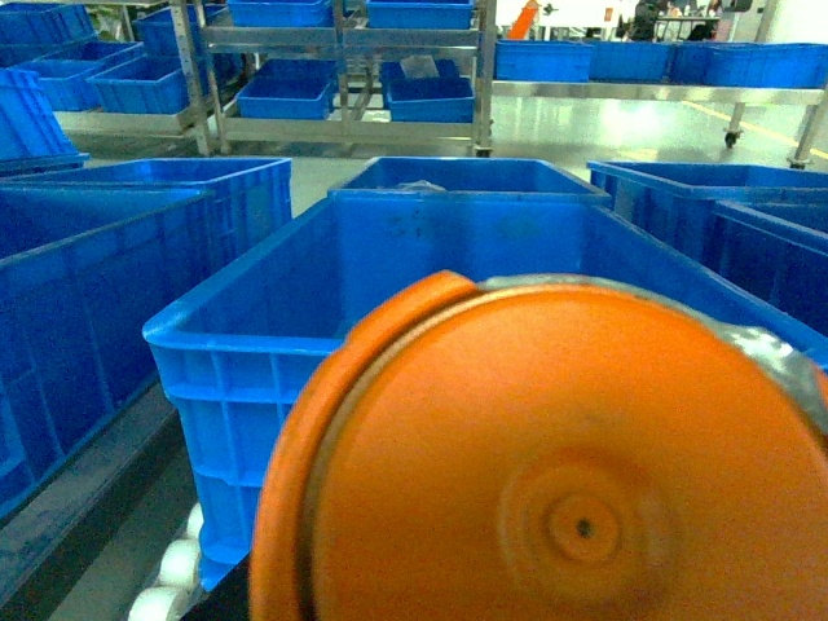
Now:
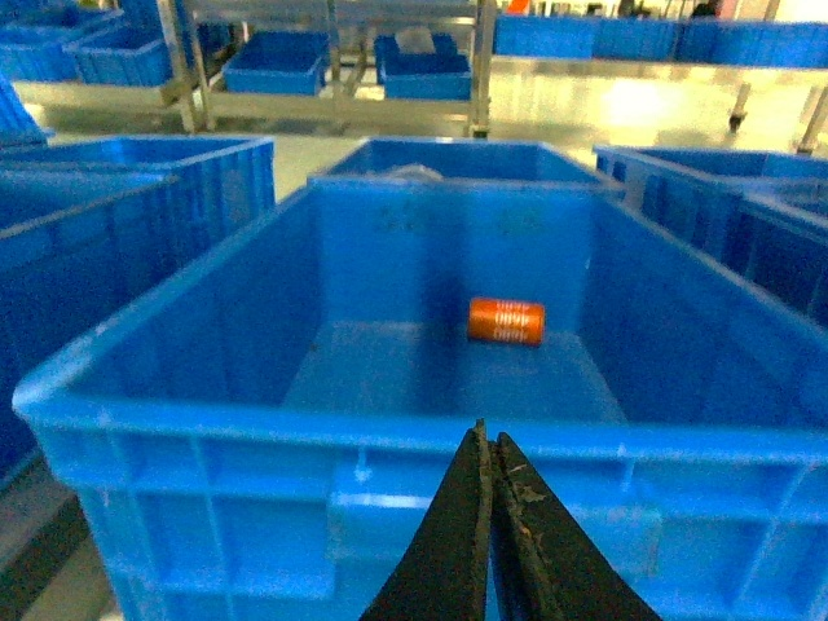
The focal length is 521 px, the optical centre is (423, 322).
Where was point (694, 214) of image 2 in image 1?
[674, 218]
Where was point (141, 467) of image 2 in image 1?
[231, 384]
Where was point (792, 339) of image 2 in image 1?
[729, 302]
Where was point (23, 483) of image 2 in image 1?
[100, 440]
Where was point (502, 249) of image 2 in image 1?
[502, 251]
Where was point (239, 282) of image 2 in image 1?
[280, 271]
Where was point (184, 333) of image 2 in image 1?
[243, 305]
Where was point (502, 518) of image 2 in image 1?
on the gripper
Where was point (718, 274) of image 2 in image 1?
[678, 259]
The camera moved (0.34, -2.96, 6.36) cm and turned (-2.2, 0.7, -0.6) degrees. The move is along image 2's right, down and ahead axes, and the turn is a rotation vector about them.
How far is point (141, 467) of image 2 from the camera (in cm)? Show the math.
Same point in image 1: (231, 384)
Lens distortion: small
Without the rotation = (231, 384) rotated by (2.2, -0.7, 0.6) degrees = (224, 362)
Disparity in y = 362 - 467 = -105 px
Pixels from centre = 362 - 322 = 40 px
Depth = (focal length * move down - pixels from centre * move ahead) / disparity = (521 * (-2.96) - 40 * 6.36) / (-105) = (-1542.16 - 254.4) / (-105) = -1796.56 / (-105) = 17.1 cm
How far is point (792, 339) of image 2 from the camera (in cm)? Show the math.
Same point in image 1: (729, 302)
Lens distortion: small
Without the rotation = (729, 302) rotated by (2.2, -0.7, 0.6) degrees = (721, 285)
Disparity in x = 721 - 792 = -71 px
Pixels from centre = 721 - 423 = 298 px
Depth = (focal length * move right - pixels from centre * move ahead) / disparity = (521 * 0.34 - 298 * 6.36) / (-71) = (177.14 - 1895.28) / (-71) = -1718.14 / (-71) = 24.2 cm
